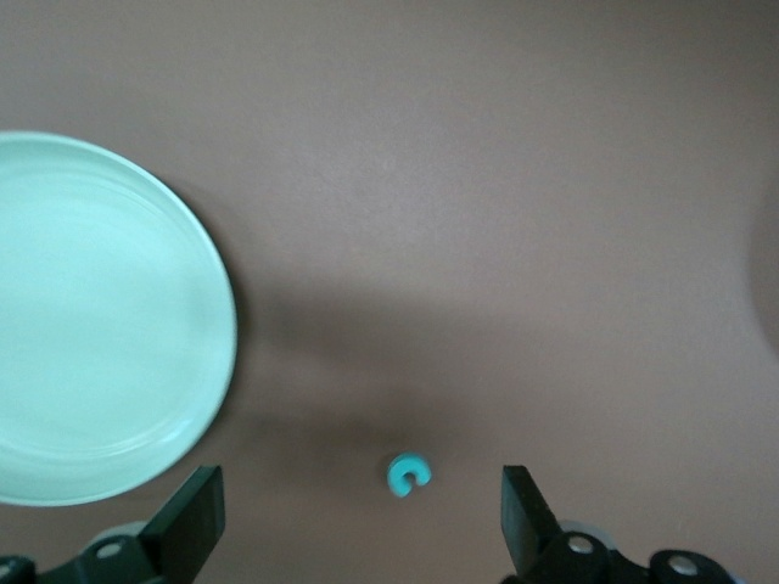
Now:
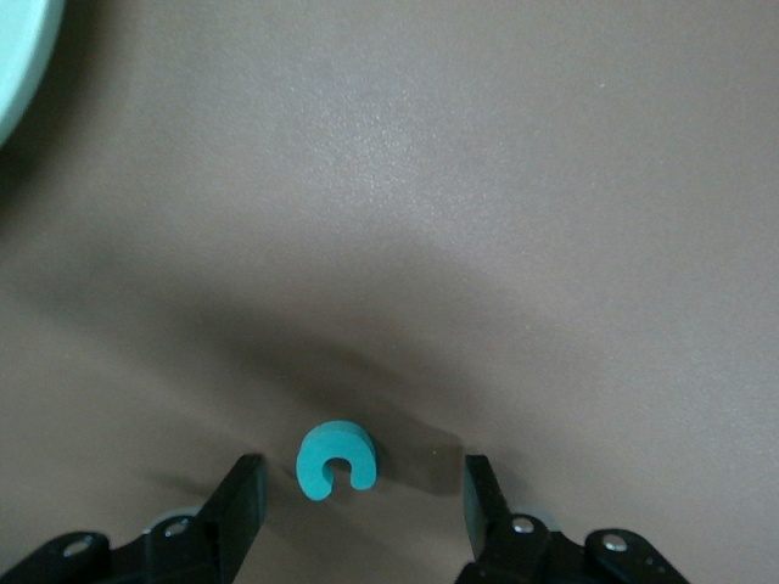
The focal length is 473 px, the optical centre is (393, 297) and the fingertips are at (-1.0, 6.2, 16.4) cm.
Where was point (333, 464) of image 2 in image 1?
[407, 476]
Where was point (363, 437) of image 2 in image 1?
[420, 457]
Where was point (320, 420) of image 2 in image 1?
[395, 455]
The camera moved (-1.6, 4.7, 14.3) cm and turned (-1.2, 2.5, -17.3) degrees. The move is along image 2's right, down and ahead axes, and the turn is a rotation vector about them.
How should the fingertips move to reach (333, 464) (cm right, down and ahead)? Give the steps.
In image 1: (407, 476)
Lens distortion: small
Without the rotation = (407, 476) rotated by (1.2, -2.5, 17.3) degrees = (335, 458)
Disparity in y = 458 - 464 = -6 px, too small to triangulate
Depth by eye ~ 15.5 cm
Right of the camera = (x - centre x) * depth / focal length = (333 - 393) * 15.5 / 473 = -2.0 cm
Down from the camera = (y - centre y) * depth / focal length = (464 - 297) * 15.5 / 473 = 5.5 cm
From the fingertips = (right, down, depth) - fingertips = (-2.0, 5.5, 15.5) - (-1.0, 6.2, 16.4) = (-1.0, -0.7, -0.9) cm
Between the fingers? yes
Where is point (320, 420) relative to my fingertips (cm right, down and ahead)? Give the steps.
In image 1: (395, 455)
Lens distortion: small, but the parallax is too slight for a reliable depth
Depth by eye ~ 15.2 cm
Right of the camera = (x - centre x) * depth / focal length = (320 - 393) * 15.2 / 473 = -2.3 cm
Down from the camera = (y - centre y) * depth / focal length = (420 - 297) * 15.2 / 473 = 4.0 cm
From the fingertips = (right, down, depth) - fingertips = (-2.3, 4.0, 15.2) - (-1.0, 6.2, 16.4) = (-1.3, -2.2, -1.2) cm
Between the fingers? no
